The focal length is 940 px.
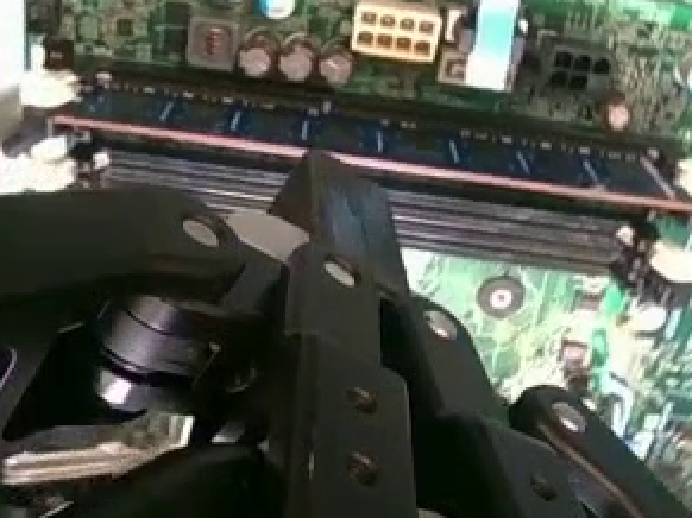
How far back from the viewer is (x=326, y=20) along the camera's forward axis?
21.3 centimetres

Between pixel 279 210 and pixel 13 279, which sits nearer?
pixel 13 279

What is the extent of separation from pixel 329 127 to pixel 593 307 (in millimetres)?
92

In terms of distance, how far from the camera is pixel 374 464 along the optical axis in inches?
3.30

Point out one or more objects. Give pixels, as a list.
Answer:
- thin bluish-green circuit-board stick [350,150]

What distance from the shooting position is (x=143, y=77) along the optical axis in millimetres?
215

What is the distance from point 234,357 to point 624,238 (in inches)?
5.75

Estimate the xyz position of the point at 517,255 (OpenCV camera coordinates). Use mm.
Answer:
(42, -1, 236)

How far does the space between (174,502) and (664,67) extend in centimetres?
17.7

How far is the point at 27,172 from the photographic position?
0.216m

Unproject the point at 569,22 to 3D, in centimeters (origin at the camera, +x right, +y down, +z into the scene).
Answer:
(5.0, -5.4, 21.4)

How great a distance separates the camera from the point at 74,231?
98mm

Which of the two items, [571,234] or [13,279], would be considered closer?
[13,279]

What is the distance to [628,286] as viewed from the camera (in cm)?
23.0

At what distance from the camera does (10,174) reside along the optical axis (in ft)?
0.793

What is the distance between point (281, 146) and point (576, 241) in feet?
0.270

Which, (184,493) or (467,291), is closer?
(184,493)

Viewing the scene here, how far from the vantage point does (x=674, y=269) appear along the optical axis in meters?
0.224
